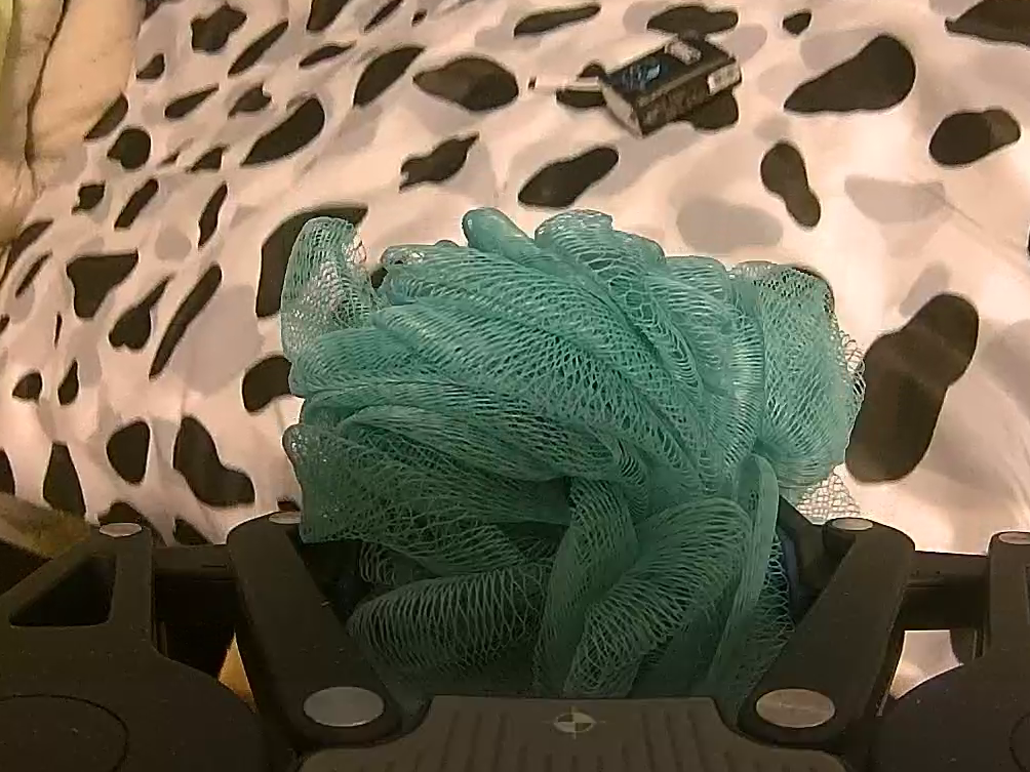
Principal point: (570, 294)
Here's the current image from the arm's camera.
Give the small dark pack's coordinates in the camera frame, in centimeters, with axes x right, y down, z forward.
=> (5.5, -13.2, 43.2)
